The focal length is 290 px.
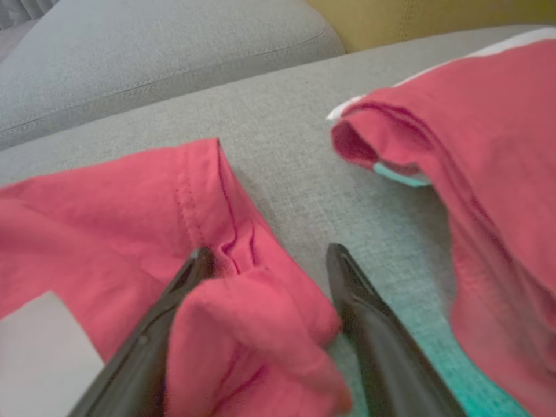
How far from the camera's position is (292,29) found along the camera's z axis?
386 mm

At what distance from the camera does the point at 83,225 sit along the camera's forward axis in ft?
0.330

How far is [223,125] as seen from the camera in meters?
0.172

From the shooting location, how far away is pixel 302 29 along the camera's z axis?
1.277 ft

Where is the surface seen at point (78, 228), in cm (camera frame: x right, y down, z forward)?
(-7.3, 0.7, 10.0)

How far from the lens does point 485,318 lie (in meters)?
0.073

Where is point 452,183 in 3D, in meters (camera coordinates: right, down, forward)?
(0.044, -0.006, 0.074)

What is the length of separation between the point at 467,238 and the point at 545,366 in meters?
0.035

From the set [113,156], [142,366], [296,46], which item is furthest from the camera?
[296,46]

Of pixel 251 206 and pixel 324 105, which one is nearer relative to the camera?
pixel 251 206

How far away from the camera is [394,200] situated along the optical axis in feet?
0.372

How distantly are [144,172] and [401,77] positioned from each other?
0.564 ft

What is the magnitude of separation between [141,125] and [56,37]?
396mm

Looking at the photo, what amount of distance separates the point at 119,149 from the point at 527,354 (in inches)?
7.75

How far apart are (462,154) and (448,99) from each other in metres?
0.027

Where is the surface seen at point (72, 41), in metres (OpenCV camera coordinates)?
(-0.290, -0.237, 0.399)

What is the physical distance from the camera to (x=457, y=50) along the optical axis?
0.230m

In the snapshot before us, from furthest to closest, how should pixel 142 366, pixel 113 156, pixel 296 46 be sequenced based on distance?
1. pixel 296 46
2. pixel 113 156
3. pixel 142 366

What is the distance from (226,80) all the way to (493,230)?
0.353m

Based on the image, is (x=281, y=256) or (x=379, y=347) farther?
(x=281, y=256)

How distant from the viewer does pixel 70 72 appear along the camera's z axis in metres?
0.352

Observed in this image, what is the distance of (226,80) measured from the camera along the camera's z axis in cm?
36.0

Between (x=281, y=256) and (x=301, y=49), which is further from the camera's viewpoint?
(x=301, y=49)
